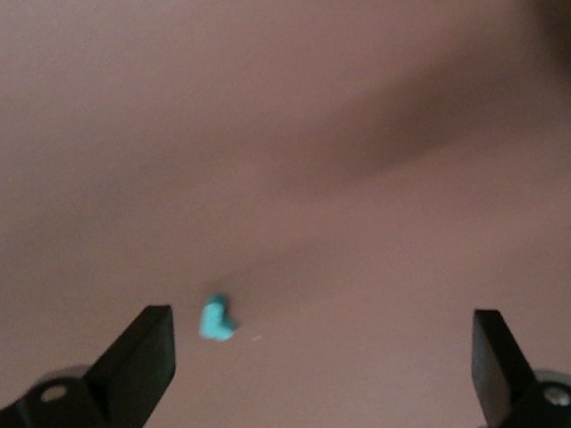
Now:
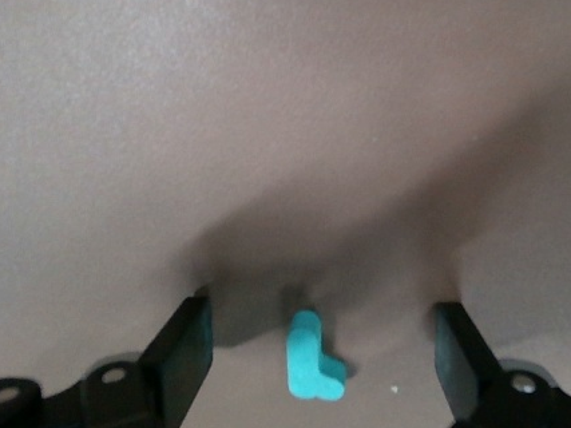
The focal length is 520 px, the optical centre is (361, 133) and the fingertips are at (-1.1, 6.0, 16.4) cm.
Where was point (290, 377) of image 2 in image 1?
[200, 327]
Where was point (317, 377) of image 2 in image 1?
[217, 327]
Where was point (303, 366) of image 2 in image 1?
[209, 321]
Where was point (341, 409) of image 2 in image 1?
[227, 346]
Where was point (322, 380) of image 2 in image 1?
[220, 329]
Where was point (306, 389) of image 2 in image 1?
[208, 334]
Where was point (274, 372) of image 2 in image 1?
[190, 323]
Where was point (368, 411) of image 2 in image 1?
[243, 347]
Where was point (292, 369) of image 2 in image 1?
[204, 323]
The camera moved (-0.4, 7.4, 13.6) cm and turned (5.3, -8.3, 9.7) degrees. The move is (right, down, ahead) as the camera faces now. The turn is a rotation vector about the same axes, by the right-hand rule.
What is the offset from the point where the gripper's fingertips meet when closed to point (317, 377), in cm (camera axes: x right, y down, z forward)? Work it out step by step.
Match in image 1: (217, 327)
Lens distortion: small, but the shift is too small to rely on once the turn is undone
Estimated depth: about 14.5 cm
Right of the camera = (x - centre x) * depth / focal length = (317 - 361) * 14.5 / 520 = -1.2 cm
Down from the camera = (y - centre y) * depth / focal length = (377 - 133) * 14.5 / 520 = 6.8 cm
Offset = (right, down, depth) - fingertips = (-1.2, 6.8, 14.5) - (-1.1, 6.0, 16.4) = (-0.1, 0.8, -1.9) cm
Between the fingers? yes
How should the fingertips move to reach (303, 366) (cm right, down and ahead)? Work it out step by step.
Match in image 1: (209, 321)
Lens distortion: small, but the shift is too small to rely on once the turn is undone
Estimated depth: about 14.3 cm
Right of the camera = (x - centre x) * depth / focal length = (303 - 361) * 14.3 / 520 = -1.6 cm
Down from the camera = (y - centre y) * depth / focal length = (366 - 133) * 14.3 / 520 = 6.4 cm
Offset = (right, down, depth) - fingertips = (-1.6, 6.4, 14.3) - (-1.1, 6.0, 16.4) = (-0.5, 0.4, -2.1) cm
Between the fingers? yes
